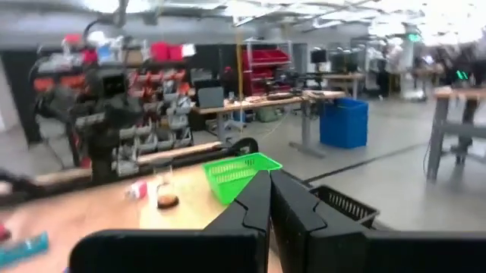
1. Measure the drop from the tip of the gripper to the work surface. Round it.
22 centimetres
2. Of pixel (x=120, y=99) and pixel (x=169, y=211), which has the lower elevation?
pixel (x=169, y=211)
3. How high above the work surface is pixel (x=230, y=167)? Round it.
3 centimetres
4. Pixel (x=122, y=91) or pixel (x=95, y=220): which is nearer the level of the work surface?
pixel (x=95, y=220)
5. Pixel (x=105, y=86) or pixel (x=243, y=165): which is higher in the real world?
pixel (x=105, y=86)
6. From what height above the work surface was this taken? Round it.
27 centimetres
